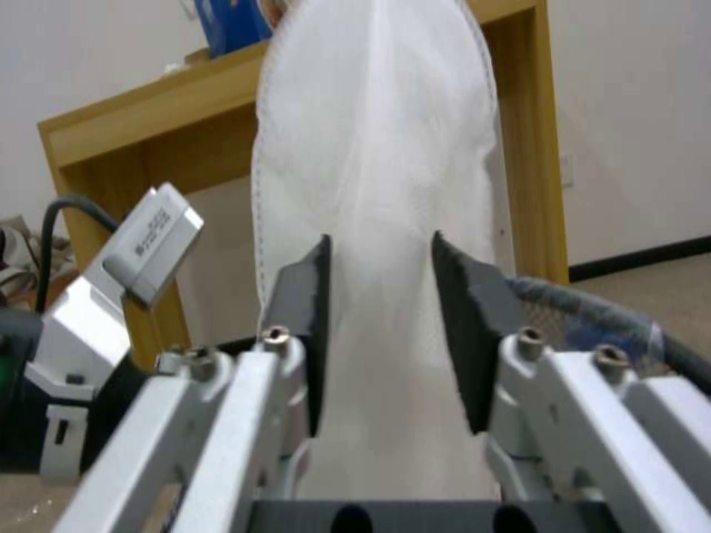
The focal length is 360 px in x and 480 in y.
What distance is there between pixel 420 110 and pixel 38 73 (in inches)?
71.29

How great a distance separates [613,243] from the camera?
1.335 m

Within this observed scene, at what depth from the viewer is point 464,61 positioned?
0.479 feet

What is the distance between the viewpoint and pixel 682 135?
4.081 feet

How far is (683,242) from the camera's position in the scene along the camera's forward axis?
1.292 metres

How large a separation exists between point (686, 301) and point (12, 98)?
7.851 ft

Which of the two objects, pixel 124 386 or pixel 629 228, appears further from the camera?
pixel 629 228

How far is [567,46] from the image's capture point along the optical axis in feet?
4.032

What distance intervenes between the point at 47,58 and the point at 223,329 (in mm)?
1008

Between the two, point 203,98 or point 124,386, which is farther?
point 203,98

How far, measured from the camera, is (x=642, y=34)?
3.942 ft

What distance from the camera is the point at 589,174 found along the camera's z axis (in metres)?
1.303

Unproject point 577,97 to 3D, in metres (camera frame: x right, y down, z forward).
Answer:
(0.776, -0.447, 1.260)

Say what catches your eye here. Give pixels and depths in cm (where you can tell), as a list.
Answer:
- sole (370,149): 13.9 cm
- wooden desk (519,149)

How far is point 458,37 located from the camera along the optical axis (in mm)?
146

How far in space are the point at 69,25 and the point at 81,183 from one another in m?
0.572

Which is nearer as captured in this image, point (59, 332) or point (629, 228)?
point (59, 332)

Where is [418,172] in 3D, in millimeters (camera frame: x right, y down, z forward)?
(24, -28, 140)
